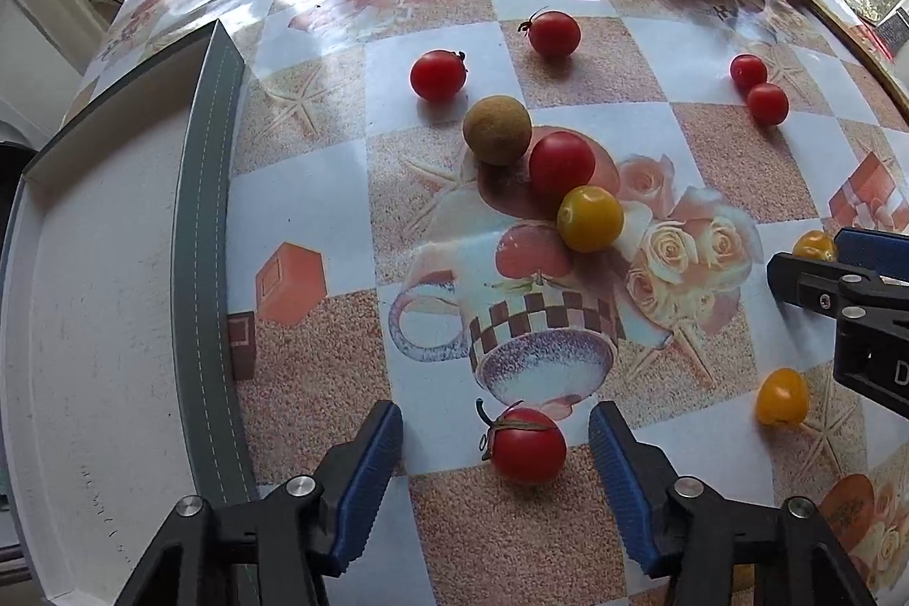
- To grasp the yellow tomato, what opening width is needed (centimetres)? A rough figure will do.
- ~2cm
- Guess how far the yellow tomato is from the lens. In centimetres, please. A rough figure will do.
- ~12cm
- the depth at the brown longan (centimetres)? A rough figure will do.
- ~12cm
